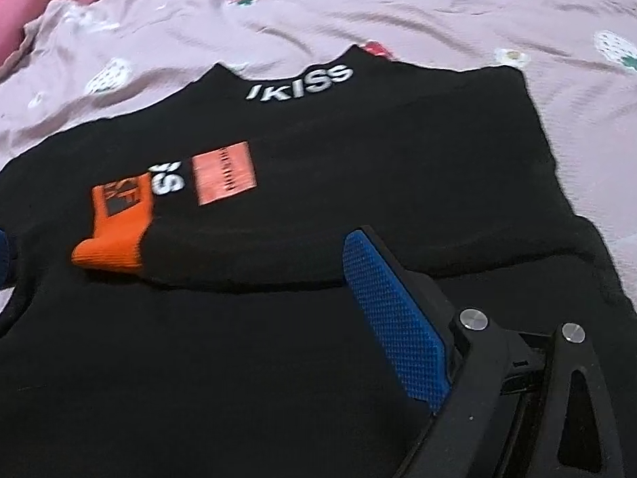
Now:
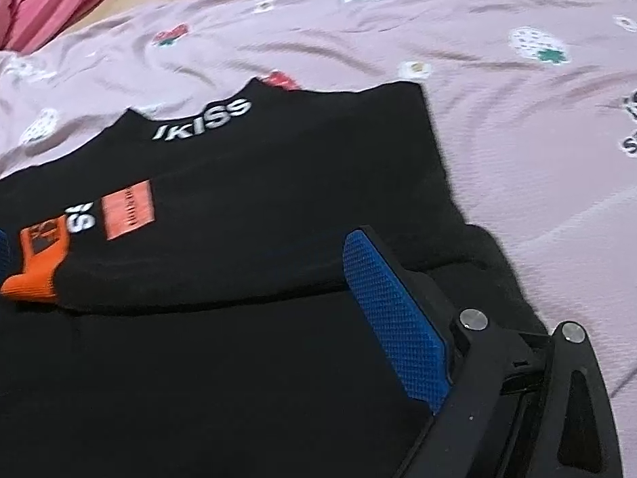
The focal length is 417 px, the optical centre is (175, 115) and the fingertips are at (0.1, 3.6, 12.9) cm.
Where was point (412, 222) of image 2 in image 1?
[519, 209]
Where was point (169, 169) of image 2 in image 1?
[267, 132]
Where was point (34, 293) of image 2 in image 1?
[113, 261]
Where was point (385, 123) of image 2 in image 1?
[491, 106]
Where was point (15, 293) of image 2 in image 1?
[90, 260]
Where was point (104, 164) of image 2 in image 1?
[191, 121]
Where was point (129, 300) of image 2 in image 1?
[228, 274]
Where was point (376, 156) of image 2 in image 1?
[488, 138]
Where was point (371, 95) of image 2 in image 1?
[475, 76]
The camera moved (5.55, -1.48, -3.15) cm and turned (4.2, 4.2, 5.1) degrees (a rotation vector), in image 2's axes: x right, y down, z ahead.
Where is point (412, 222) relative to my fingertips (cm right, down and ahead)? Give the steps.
Match in image 1: (519, 209)
Lens distortion: too large to triangulate
Depth by eye ≈ 21.8 cm
Right of the camera ≈ 14.4 cm
Down from the camera ≈ 6.5 cm
From the fingertips = (right, down, depth) − fingertips = (14.4, 6.5, 21.8) − (0.1, 3.6, 12.9) = (14.3, 2.9, 8.9) cm
Would the fingertips close on that exact spot? no
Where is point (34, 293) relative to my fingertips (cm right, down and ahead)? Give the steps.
Match in image 1: (113, 261)
Lens distortion: too large to triangulate
Depth by eye ≈ 27.4 cm
Right of the camera ≈ -10.4 cm
Down from the camera ≈ 13.1 cm
From the fingertips = (right, down, depth) − fingertips = (-10.4, 13.1, 27.4) − (0.1, 3.6, 12.9) = (-10.5, 9.5, 14.5) cm
Would the fingertips close on that exact spot? no
